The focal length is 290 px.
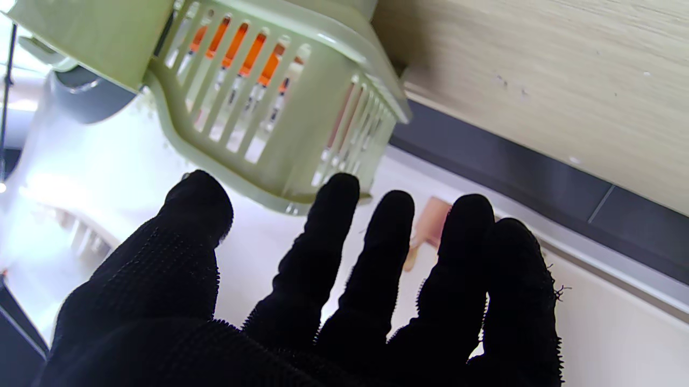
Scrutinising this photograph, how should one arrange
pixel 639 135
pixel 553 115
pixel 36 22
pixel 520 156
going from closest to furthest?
pixel 36 22
pixel 639 135
pixel 553 115
pixel 520 156

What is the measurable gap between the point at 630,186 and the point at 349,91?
446 mm

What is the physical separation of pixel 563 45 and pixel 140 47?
31.5 centimetres

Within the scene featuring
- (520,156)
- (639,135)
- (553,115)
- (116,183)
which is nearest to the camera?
(639,135)

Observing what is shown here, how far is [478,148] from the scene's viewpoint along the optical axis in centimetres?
53.8

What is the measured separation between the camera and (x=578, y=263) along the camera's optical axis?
0.476 m

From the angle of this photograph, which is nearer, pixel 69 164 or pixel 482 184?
pixel 482 184

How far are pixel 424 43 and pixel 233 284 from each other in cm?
71.6

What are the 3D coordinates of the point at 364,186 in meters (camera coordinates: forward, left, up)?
(0.410, -0.040, 0.018)

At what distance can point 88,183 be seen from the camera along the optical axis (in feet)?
3.077

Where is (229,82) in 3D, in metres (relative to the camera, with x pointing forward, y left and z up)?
(0.241, 0.087, 0.096)

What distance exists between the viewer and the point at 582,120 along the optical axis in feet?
0.956

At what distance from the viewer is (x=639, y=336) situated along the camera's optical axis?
1.440 ft

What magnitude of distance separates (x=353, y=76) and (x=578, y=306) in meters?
0.527

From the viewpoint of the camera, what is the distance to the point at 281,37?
0.227 metres

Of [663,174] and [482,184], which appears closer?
[663,174]

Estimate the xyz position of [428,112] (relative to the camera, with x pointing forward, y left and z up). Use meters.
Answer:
(0.578, -0.183, 0.172)

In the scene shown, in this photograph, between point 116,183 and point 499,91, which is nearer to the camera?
point 499,91

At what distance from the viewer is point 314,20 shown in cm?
20.4

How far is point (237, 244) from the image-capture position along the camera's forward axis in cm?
78.1

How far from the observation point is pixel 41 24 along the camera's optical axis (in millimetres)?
210

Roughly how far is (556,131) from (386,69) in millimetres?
248

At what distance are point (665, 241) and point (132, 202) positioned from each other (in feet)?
4.009
